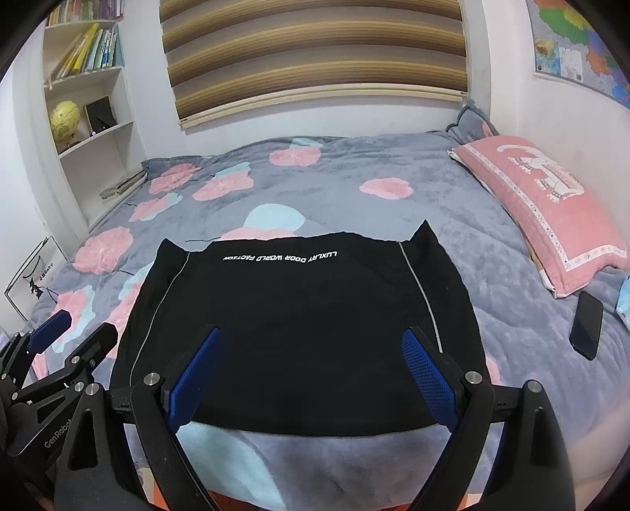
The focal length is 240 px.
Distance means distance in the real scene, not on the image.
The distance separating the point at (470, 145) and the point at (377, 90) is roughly 45.3 cm.
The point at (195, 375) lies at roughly 7.9 cm from the camera.
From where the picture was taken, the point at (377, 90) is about 82.3 cm away.
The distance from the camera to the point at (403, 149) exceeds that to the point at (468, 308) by 60.0 cm.
